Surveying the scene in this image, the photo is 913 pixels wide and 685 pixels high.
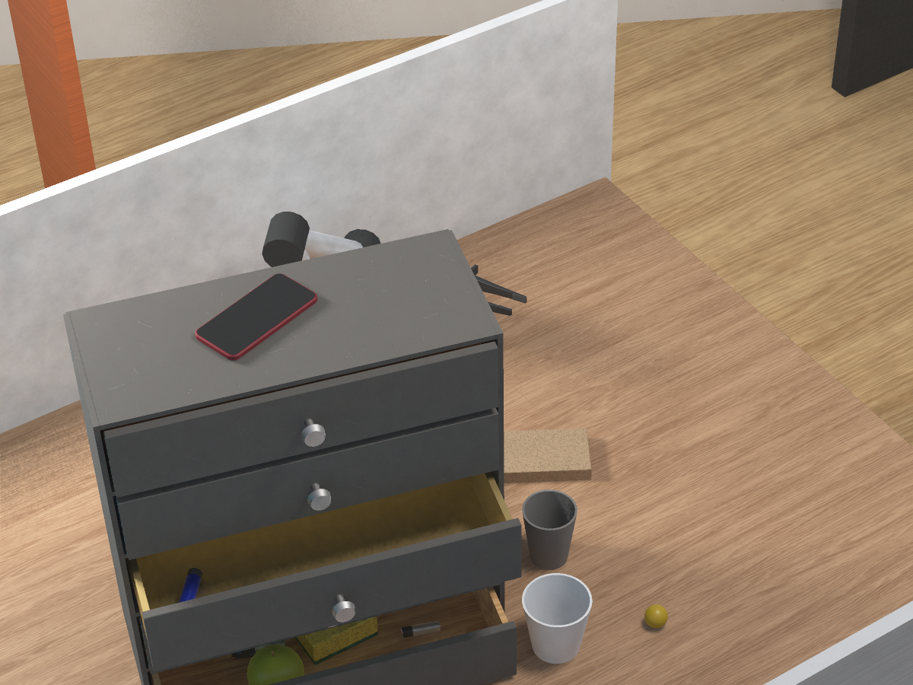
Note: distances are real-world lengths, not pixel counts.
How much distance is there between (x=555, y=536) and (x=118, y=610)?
1.945ft

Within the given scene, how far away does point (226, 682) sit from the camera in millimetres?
2634

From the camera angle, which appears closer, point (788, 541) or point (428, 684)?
point (428, 684)

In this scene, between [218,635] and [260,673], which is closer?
[218,635]

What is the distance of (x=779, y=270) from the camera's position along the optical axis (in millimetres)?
4573

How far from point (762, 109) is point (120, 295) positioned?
2.453 m

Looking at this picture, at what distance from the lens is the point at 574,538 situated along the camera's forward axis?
2817mm

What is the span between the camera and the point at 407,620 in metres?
2.703

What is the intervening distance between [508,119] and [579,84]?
135mm

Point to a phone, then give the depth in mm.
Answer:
(256, 317), 2351 mm

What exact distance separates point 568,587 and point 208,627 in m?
0.523

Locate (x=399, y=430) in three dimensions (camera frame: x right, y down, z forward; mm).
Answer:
(-67, 102, 2368)

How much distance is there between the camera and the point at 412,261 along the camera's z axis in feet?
7.973

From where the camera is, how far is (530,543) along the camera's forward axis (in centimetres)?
275.0

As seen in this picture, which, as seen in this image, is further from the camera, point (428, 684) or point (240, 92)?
point (240, 92)

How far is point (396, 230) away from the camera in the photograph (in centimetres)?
320.5

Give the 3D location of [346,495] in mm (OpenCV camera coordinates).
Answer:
(-130, 180, 2412)

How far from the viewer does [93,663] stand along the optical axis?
267.3 centimetres

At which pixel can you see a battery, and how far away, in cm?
(421, 629), 267.5 cm
